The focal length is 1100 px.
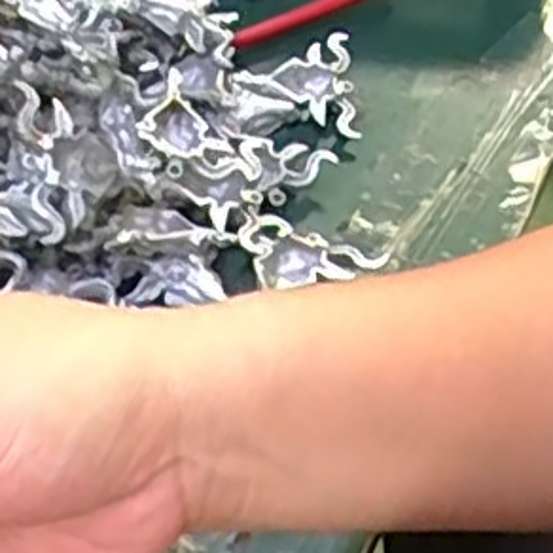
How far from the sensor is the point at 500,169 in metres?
0.476

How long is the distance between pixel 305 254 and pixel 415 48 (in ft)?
0.525

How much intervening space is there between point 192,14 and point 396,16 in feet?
0.413

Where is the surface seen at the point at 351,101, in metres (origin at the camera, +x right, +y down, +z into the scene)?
(0.034, -0.079, 0.491)

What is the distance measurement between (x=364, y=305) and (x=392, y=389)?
24 mm

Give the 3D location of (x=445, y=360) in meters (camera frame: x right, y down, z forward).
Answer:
(0.043, 0.021, 0.282)

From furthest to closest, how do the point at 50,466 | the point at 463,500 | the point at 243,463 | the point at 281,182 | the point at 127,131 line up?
the point at 281,182, the point at 127,131, the point at 463,500, the point at 243,463, the point at 50,466

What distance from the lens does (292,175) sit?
0.460 meters

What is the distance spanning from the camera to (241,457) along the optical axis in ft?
0.876

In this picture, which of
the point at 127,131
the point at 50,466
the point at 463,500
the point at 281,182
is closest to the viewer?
the point at 50,466

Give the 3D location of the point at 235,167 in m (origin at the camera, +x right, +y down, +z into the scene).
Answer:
(-0.017, -0.044, 0.444)

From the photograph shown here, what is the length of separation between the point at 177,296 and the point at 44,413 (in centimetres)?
18.8

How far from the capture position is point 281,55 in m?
0.499

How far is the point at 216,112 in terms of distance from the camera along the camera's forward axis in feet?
1.532

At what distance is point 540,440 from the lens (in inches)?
11.56

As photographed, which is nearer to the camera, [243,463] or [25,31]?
[243,463]

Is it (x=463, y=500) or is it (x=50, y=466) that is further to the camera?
(x=463, y=500)

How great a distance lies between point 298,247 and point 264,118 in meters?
0.073

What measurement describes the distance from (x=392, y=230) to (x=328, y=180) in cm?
3.5

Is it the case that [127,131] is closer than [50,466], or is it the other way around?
[50,466]

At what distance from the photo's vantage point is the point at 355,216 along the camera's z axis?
45.7 centimetres

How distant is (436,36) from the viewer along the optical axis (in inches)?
21.42

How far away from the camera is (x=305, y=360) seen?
26.9cm
